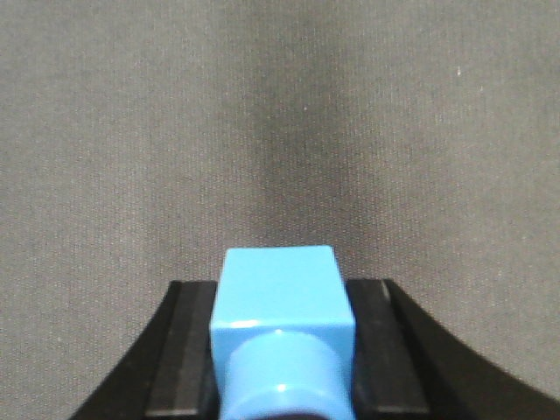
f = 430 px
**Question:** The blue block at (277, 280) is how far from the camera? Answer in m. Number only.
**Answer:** 0.093

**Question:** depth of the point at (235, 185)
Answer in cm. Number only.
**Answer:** 24.3

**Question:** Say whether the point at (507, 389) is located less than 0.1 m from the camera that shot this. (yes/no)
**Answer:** yes

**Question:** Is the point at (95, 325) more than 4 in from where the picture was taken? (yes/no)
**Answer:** yes

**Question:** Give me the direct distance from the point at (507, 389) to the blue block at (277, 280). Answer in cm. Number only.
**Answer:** 4.5

